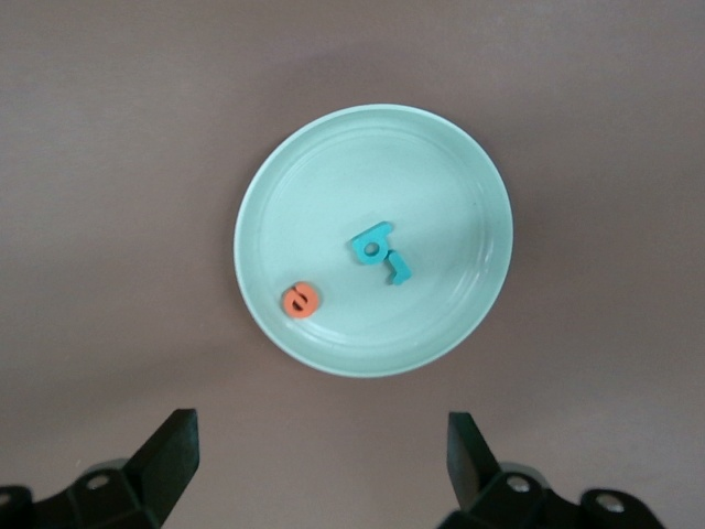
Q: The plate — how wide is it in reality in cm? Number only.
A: 19.7
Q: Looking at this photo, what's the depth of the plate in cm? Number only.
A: 30.1
